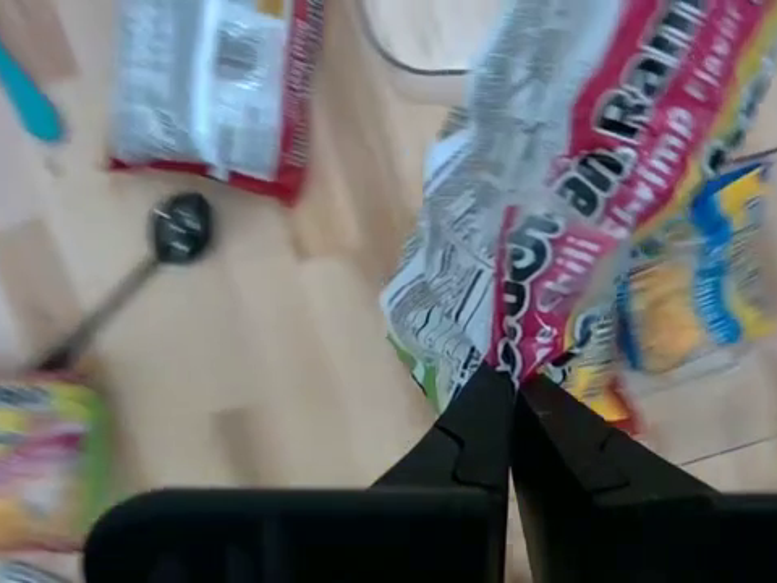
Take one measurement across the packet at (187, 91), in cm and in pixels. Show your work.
Real size ≈ 10.5 cm
Opposite edges: (117, 86), (309, 101)
Size in pixels = √((309 - 117)² + (101 - 86)²) = 193 px
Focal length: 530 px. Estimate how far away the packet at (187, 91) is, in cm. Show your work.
Distance = focal length · real size / size in pixels = 530 · 10.5 / 193 = 28.8 cm
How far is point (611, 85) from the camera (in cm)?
9.9
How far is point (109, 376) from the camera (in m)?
0.34
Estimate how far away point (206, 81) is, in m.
0.29
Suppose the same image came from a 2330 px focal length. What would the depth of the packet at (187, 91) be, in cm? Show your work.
Distance = focal length · real size / size in pixels = 2330 · 10.5 / 193 = 126.8 cm
